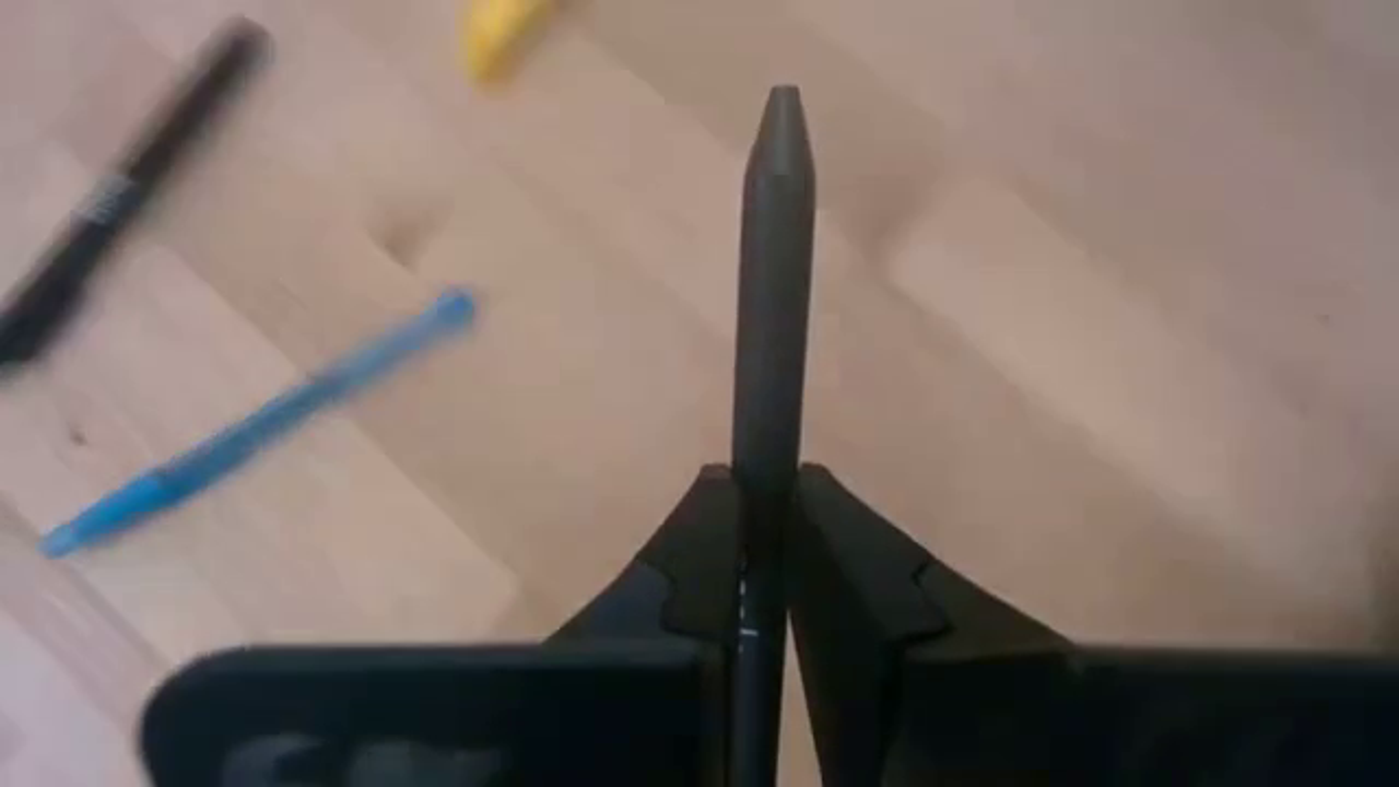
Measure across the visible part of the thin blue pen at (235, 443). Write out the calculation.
Real size ≈ 16.3 cm
Edge pixels: (50, 555), (472, 302)
Apparent size = √((472 − 50)² + (555 − 302)²) = 492 px
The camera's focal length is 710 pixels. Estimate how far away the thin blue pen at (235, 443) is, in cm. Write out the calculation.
Depth = focal length × real size ÷ apparent size = 710 × 16.3 ÷ 492 = 23.5 cm
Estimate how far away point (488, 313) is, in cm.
22.4
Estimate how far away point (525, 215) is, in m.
0.23
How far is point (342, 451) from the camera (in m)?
0.22
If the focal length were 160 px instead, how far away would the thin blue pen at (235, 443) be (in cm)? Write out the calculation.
Depth = focal length × real size ÷ apparent size = 160 × 16.3 ÷ 492 = 5.3 cm
